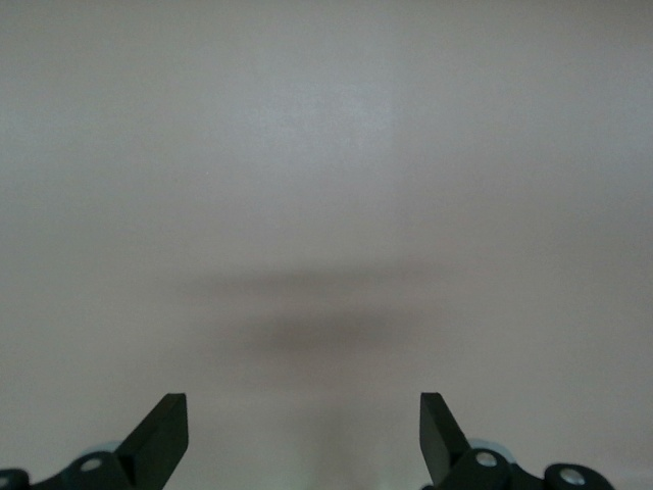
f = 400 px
The z-distance from the camera to the point at (330, 304) is 61.1 cm.
The z-distance from the camera to the point at (402, 320) is 61.9 cm.
Measured in 3D, the distance from the point at (330, 304) to the point at (402, 320) is 11.6 cm.
In camera coordinates, the point at (525, 62) has a depth of 55.8 cm.
The point at (499, 245) appears at a camera distance of 60.2 cm.
